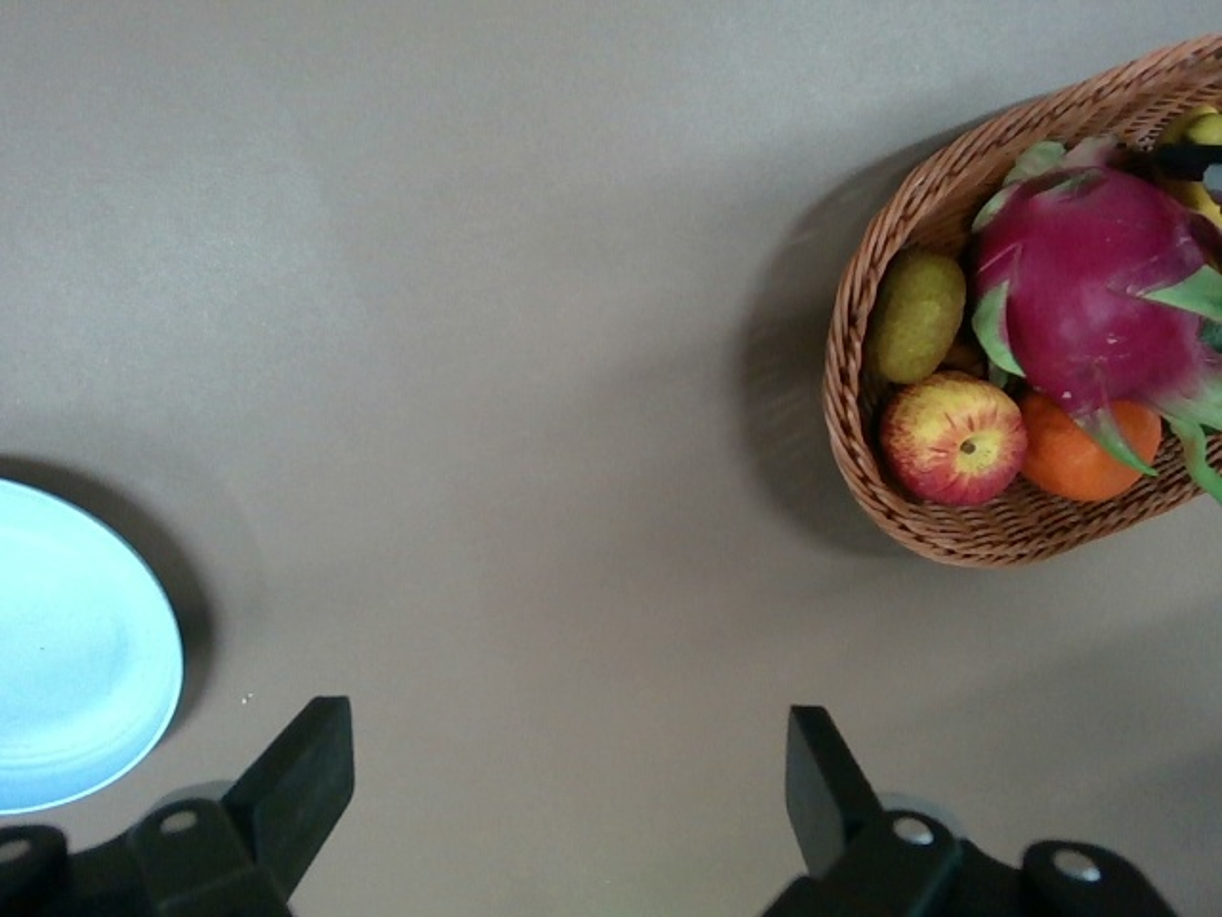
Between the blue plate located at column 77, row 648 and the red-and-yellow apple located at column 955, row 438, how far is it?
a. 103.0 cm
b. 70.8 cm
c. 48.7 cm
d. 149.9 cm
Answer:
c. 48.7 cm
